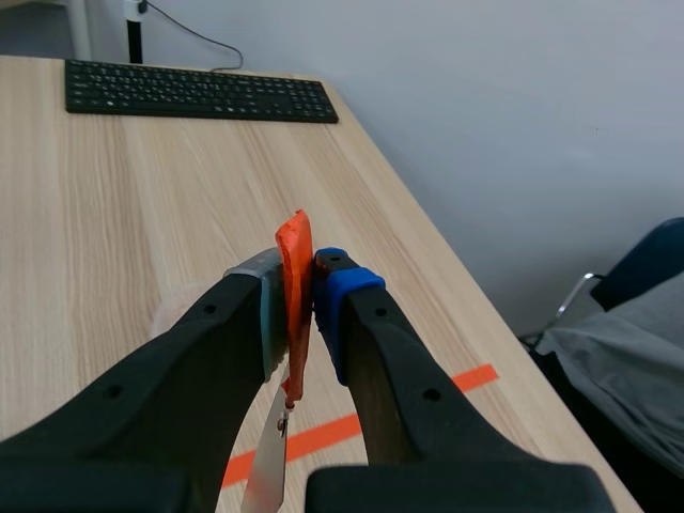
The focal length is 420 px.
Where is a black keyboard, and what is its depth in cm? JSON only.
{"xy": [98, 88], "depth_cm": 58.7}
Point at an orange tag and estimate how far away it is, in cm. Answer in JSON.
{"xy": [295, 277], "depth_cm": 10.9}
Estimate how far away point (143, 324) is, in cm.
40.1
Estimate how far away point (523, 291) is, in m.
1.033
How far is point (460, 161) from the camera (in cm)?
86.6
